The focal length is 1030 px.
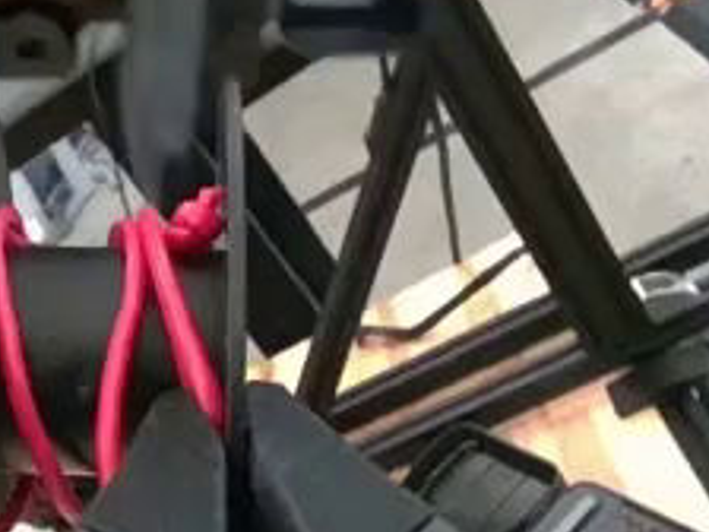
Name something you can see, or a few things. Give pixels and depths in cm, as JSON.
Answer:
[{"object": "spool", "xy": [68, 391], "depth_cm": 11.4}]

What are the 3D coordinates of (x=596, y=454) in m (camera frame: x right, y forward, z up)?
(0.130, 0.609, -0.105)

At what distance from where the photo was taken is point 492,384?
66.7 cm

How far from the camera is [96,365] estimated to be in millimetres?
114

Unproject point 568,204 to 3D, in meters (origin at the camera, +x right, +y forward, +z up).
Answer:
(0.111, 0.588, 0.033)

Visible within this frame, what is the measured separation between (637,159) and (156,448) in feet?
7.000

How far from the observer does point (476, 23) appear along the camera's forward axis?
533 mm

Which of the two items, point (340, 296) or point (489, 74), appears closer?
point (489, 74)

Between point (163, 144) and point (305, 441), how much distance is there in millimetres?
80

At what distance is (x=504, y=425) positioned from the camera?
2.147 ft

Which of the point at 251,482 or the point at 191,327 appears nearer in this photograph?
the point at 251,482

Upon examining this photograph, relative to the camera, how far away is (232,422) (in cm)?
9.4

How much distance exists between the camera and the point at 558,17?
2.812 meters

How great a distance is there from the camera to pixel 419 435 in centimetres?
66.4

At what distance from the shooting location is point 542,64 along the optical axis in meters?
2.637

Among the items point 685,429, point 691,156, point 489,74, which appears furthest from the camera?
point 691,156

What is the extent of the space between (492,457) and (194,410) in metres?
0.558

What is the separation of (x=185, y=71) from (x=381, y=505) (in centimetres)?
10.1
